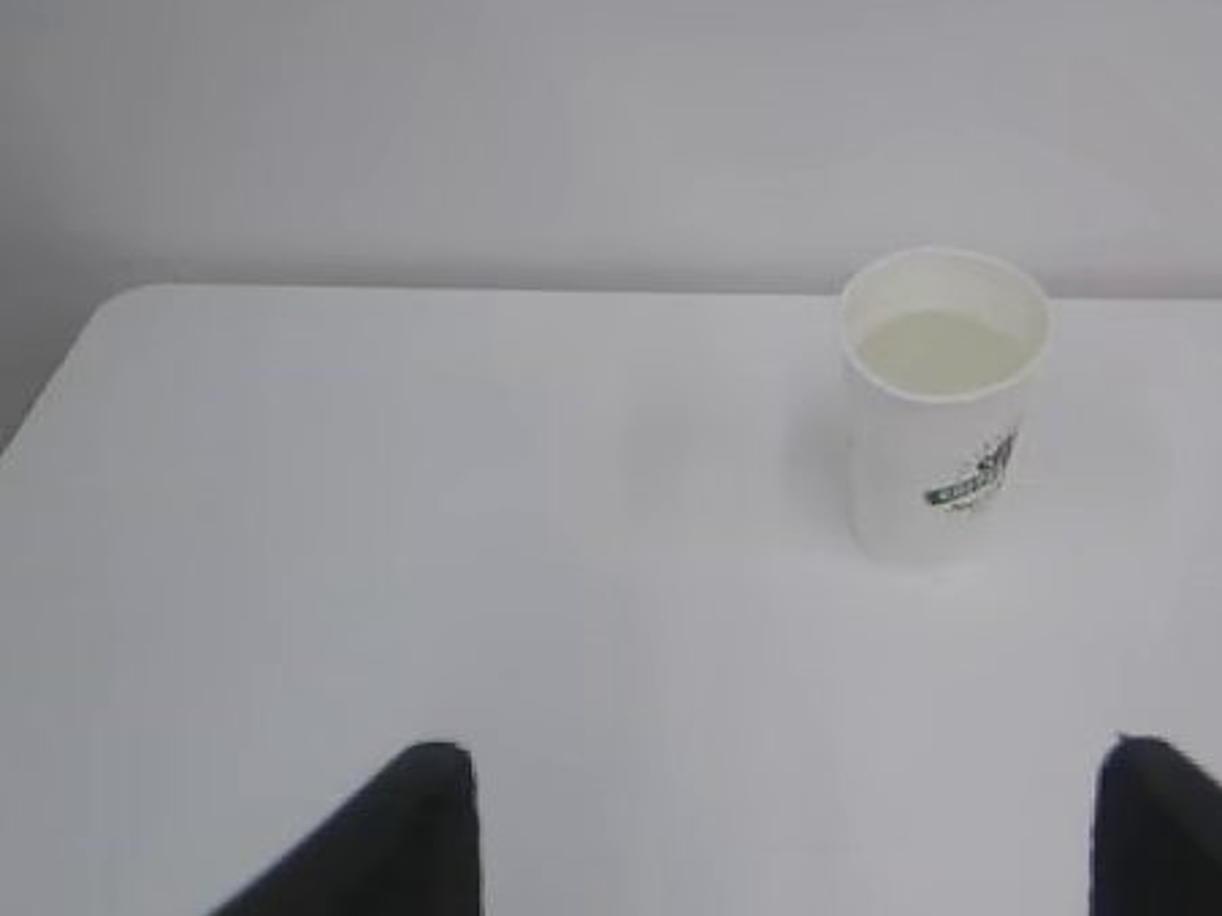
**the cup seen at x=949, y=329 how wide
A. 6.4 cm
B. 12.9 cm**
A

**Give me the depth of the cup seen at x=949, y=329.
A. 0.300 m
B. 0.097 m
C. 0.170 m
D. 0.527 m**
D

